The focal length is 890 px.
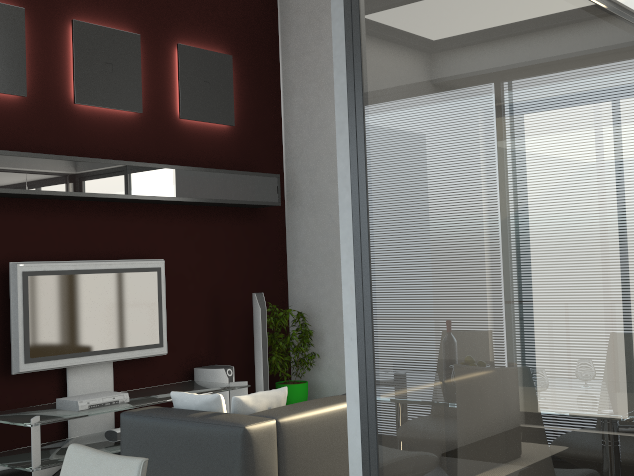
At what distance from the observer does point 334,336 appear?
8587mm

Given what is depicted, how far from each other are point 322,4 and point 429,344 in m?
6.66

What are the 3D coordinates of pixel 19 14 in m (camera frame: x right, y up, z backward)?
(-2.25, 1.69, -6.70)

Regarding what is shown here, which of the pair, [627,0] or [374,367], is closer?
[627,0]

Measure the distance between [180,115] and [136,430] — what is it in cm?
398

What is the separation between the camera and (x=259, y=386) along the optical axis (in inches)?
313

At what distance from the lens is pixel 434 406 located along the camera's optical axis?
2.55 meters

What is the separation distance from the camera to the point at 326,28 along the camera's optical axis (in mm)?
8658

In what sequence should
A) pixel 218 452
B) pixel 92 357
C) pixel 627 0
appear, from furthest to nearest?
1. pixel 92 357
2. pixel 218 452
3. pixel 627 0

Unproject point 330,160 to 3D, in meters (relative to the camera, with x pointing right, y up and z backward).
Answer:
(0.13, 0.75, -8.62)

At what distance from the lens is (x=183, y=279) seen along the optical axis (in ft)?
25.9

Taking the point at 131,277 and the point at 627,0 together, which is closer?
the point at 627,0

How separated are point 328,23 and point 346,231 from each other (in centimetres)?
625

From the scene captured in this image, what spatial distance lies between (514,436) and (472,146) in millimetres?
802

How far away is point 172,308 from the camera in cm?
778

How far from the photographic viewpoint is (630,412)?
2.19 meters

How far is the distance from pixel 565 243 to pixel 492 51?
1.87ft

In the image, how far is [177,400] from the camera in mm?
4690

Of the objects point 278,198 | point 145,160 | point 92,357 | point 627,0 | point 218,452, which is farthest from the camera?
point 278,198

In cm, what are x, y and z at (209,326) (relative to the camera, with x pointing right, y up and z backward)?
(-98, -81, -811)

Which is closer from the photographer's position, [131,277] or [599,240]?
[599,240]

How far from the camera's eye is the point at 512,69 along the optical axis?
240cm

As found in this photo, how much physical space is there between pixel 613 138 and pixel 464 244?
51 cm
